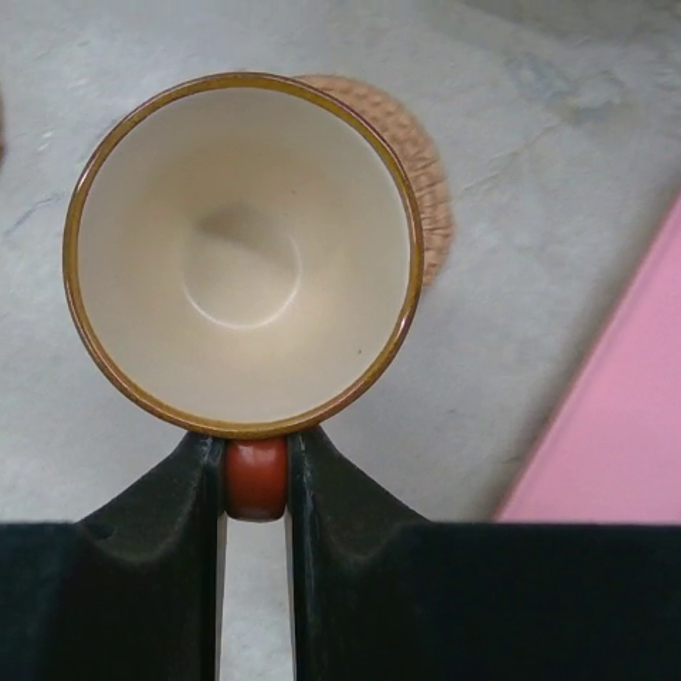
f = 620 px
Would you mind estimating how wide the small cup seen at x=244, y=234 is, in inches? 2.5 inches
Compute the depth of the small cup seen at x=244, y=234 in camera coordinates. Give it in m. 0.125 meters
